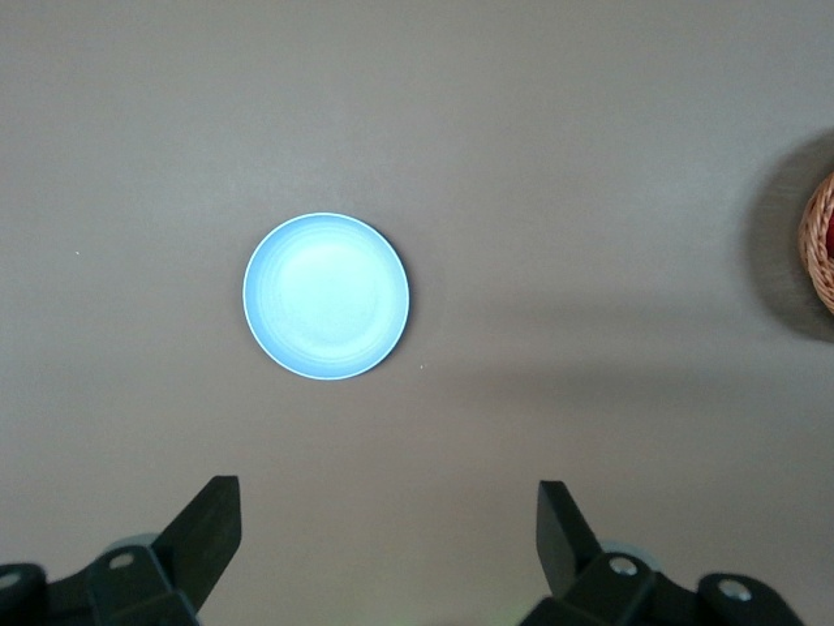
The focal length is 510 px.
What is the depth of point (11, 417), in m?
0.659
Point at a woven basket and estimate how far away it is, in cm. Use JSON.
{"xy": [815, 222], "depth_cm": 53.7}
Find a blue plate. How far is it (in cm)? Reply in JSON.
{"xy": [326, 286], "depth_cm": 61.2}
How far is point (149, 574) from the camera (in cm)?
10.2
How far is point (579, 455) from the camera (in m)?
0.639
